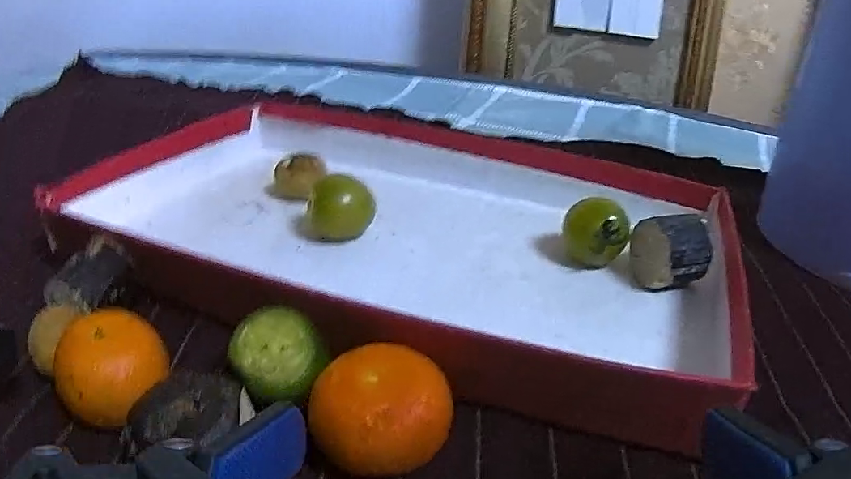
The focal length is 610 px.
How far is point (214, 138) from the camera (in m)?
0.355
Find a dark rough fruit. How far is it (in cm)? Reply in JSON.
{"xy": [196, 406], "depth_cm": 15.9}
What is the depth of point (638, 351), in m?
0.241
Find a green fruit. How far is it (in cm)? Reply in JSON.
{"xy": [596, 227], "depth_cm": 28.2}
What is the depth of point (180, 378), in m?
0.167
